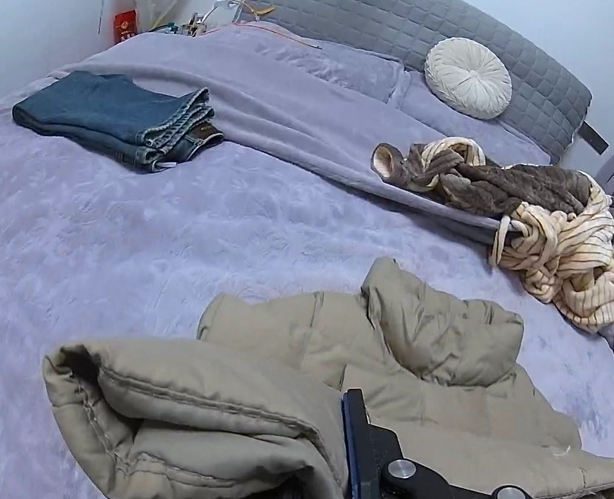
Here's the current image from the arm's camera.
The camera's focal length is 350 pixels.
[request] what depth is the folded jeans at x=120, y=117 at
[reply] about 53.9 cm
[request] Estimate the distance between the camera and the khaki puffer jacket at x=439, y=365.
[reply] about 38.7 cm
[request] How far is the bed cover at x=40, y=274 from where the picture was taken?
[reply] about 33.0 cm
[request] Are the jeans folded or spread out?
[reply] Folded
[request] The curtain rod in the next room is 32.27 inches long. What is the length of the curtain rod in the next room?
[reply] 32.27 inches
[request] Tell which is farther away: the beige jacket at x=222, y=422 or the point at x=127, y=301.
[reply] the point at x=127, y=301
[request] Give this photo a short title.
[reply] Clothes on a bed
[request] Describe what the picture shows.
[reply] A gripper reaches over a bed with a soft purple cover, where a puffy tan garment, blue jeans and some rumpled brown and striped fabric are lying, with a round white cushion near the grey headboard.
